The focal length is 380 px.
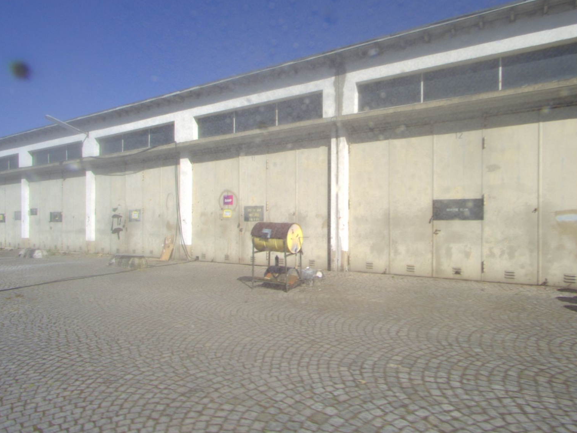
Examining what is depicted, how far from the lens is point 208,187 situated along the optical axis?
512 inches

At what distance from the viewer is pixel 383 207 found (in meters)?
9.46

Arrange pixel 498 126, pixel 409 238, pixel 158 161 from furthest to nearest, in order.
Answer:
pixel 158 161, pixel 409 238, pixel 498 126

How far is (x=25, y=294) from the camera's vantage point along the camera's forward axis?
772 cm

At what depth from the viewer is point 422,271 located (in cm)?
888

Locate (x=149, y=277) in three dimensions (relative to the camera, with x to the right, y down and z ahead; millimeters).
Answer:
(-3441, 1472, 9546)

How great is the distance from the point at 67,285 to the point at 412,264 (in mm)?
7975

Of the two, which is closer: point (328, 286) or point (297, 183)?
point (328, 286)

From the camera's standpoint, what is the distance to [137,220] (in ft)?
49.8

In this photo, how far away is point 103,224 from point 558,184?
16.1m

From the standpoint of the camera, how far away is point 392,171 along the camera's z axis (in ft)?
30.7

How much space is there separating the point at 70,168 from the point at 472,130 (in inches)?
678

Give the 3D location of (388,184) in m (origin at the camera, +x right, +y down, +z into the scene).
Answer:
(2.51, -0.79, 9.39)

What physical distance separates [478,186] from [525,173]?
3.10 feet

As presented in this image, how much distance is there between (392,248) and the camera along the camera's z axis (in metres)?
9.29

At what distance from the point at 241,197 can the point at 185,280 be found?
12.3 ft

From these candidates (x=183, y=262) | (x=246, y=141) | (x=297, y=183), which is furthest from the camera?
(x=183, y=262)

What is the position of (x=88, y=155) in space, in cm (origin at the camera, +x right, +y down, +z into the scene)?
(-865, -253, 1684)

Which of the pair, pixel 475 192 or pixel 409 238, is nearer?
pixel 475 192

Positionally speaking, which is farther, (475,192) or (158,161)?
(158,161)

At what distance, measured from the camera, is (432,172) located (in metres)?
8.79

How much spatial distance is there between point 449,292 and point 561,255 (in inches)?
96.7

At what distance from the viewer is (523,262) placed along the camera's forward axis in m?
7.71
